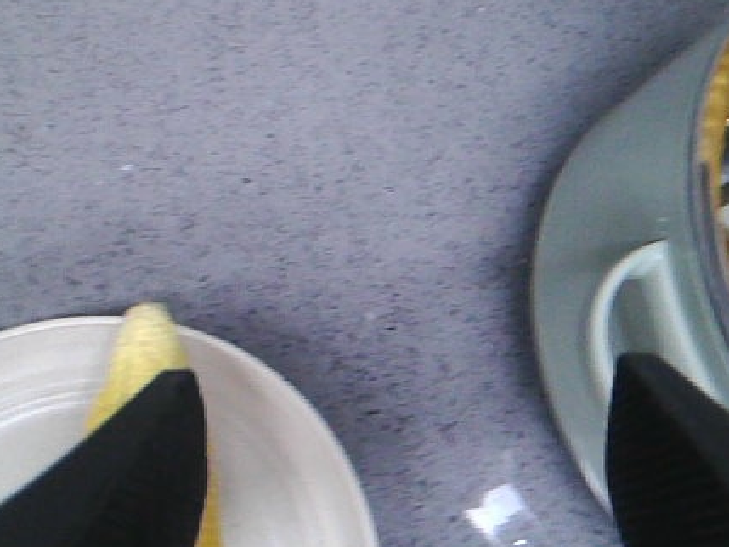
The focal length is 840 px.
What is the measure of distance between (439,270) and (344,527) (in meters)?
0.12

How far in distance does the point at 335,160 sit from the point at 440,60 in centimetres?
8.1

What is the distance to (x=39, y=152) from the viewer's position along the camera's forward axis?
353 mm

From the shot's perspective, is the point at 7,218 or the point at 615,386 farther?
the point at 7,218

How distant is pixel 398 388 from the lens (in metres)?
0.36

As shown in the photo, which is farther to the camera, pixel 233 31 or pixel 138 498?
pixel 233 31

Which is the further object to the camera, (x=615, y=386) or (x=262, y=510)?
(x=262, y=510)

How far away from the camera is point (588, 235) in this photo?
0.30m

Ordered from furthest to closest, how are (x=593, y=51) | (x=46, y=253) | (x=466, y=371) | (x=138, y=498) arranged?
(x=593, y=51), (x=466, y=371), (x=46, y=253), (x=138, y=498)

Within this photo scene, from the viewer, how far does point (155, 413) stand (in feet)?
0.34

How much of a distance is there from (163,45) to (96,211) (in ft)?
0.29

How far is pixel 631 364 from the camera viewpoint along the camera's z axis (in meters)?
0.12

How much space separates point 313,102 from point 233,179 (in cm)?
5.6

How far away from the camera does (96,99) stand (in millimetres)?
367

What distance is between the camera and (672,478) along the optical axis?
0.10 metres

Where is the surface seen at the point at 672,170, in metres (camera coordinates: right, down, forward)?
(0.097, -0.032, 0.260)

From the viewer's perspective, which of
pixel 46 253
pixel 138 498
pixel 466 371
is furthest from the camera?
pixel 466 371

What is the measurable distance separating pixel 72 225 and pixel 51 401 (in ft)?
0.23

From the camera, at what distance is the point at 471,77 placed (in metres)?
0.42

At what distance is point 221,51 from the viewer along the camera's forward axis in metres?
0.39

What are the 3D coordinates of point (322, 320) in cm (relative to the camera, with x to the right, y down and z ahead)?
(-1.8, 2.0, 36.1)

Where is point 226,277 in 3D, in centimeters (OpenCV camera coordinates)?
(-5.7, 0.2, 35.4)

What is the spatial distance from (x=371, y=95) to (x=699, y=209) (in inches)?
7.47
